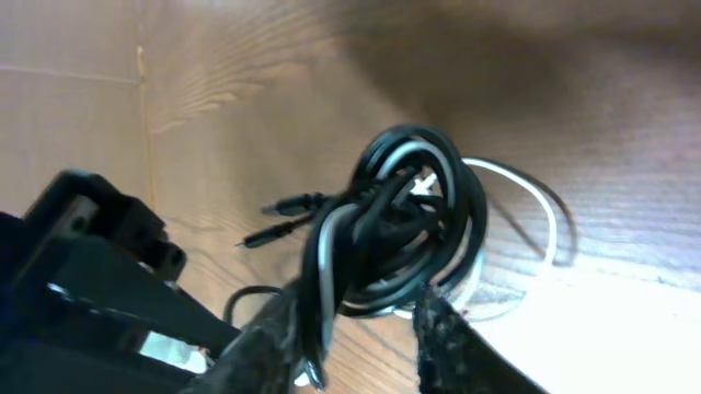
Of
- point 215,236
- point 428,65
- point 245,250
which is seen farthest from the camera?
point 215,236

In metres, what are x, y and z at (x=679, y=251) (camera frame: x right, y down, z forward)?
(0.144, 0.024, 0.152)

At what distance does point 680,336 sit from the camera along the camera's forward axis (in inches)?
6.08

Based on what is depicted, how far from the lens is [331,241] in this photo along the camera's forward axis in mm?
110

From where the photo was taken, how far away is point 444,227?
12.4cm

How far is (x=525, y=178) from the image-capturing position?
0.199m

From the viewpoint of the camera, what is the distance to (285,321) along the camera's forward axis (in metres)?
0.080

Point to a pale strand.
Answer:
(326, 257)

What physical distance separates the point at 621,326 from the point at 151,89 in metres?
0.890

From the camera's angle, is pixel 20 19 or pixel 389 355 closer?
pixel 389 355

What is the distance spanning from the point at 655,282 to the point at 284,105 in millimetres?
332

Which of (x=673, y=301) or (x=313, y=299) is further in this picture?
(x=673, y=301)

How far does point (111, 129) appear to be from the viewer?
2.657 feet

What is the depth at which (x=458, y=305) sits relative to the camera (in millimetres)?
237

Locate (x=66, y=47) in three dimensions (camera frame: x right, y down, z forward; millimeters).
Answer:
(-598, -315, 749)

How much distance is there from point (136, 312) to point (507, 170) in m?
0.193

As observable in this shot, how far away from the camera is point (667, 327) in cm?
15.7

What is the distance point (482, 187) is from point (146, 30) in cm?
85.5
